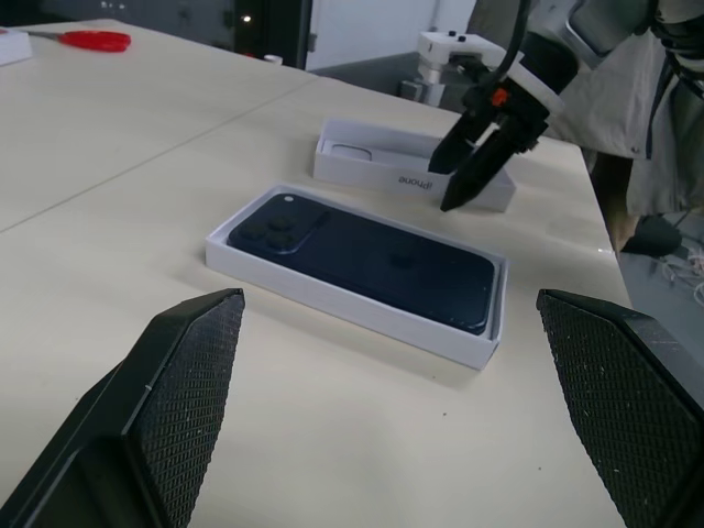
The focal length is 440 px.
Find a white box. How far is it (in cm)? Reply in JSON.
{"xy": [330, 305], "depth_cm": 23.5}
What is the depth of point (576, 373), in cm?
8.7
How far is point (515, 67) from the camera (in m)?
0.298
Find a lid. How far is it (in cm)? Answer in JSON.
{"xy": [384, 168], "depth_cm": 37.0}
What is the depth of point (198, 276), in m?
0.245
